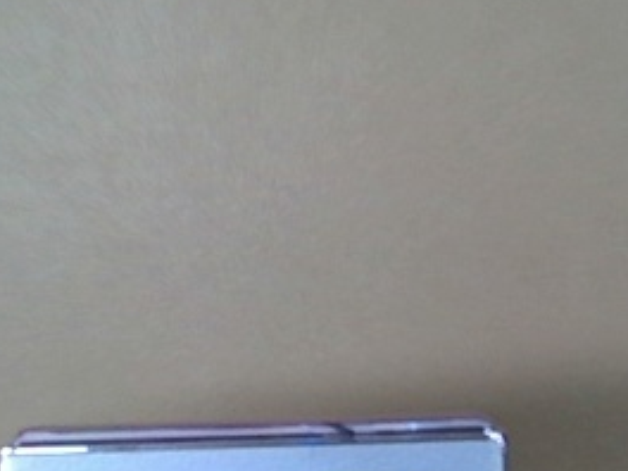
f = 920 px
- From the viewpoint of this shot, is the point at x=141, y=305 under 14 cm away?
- Nope
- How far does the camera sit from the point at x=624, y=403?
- Approximately 23.6 cm
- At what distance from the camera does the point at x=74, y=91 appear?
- Approximately 24.0 cm
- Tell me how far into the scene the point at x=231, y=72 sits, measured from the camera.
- Approximately 24.0 cm
